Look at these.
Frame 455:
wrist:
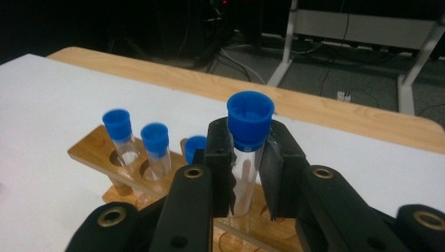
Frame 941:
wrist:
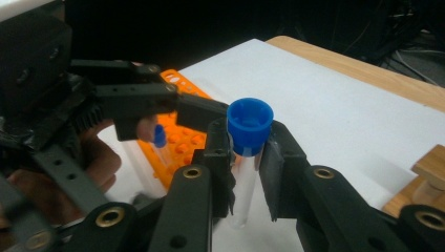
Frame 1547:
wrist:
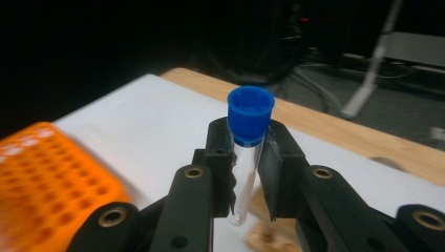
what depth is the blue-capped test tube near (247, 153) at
88 millimeters
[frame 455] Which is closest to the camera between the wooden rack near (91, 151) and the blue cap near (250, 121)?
the blue cap
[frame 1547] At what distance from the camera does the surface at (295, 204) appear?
79 millimeters
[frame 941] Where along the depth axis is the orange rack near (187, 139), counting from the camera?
291 millimeters
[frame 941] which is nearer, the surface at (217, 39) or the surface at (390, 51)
the surface at (217, 39)
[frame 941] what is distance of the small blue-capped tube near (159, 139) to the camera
209 millimeters
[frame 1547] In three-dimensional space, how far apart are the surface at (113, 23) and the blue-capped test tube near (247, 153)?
1242 millimeters
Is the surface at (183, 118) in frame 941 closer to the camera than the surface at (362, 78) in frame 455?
yep
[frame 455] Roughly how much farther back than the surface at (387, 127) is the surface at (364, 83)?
1156 millimeters
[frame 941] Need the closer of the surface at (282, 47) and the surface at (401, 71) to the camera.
the surface at (282, 47)
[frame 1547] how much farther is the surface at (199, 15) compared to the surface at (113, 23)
409 millimeters
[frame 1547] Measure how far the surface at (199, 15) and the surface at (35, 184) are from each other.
1459 millimeters
